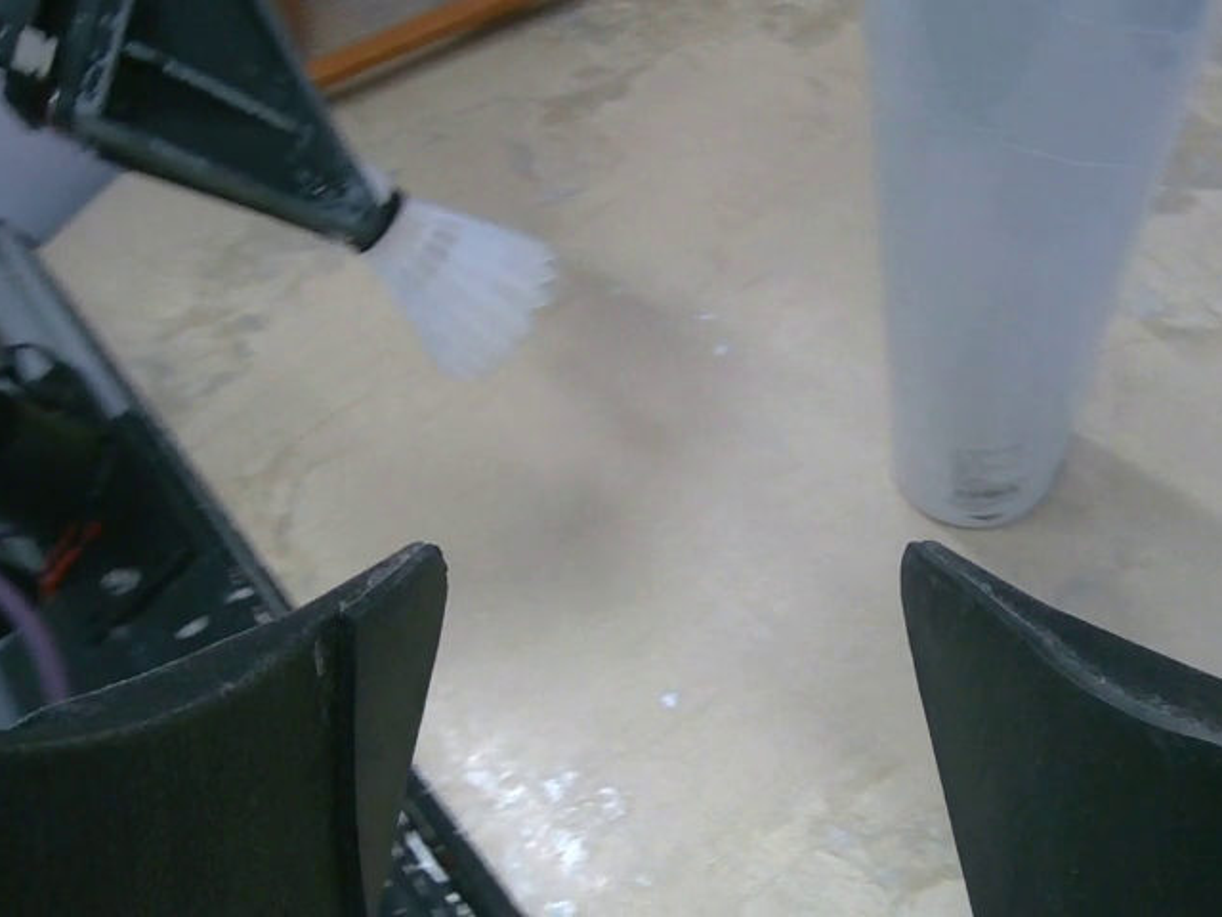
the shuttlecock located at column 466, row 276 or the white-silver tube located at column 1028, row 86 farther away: The shuttlecock.
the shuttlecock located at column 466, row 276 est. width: 0.056 m.
